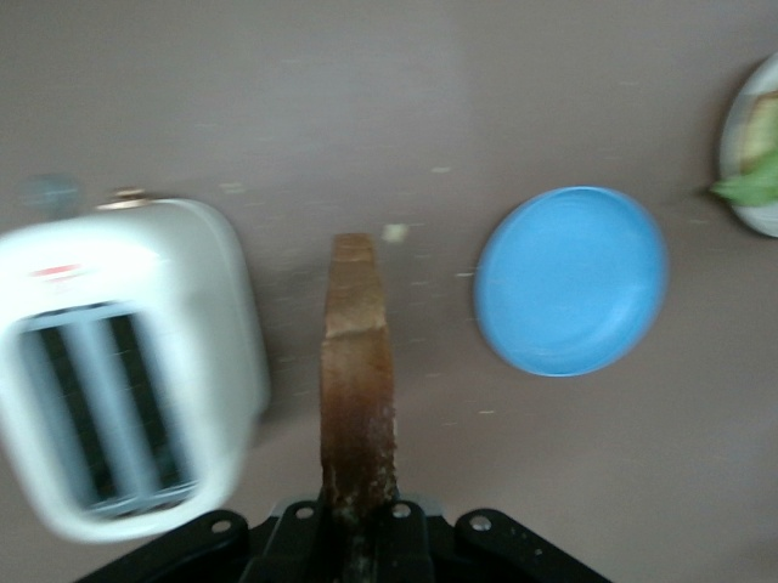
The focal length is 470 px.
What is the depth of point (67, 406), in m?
0.31
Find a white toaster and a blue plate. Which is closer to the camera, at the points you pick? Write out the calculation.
White toaster: at (134, 369), depth ≈ 31.4 cm
Blue plate: at (571, 278), depth ≈ 49.8 cm
Compare the depths: 31.4 < 49.8
Closer to the camera: white toaster
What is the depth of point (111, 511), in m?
0.32
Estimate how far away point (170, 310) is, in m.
0.29
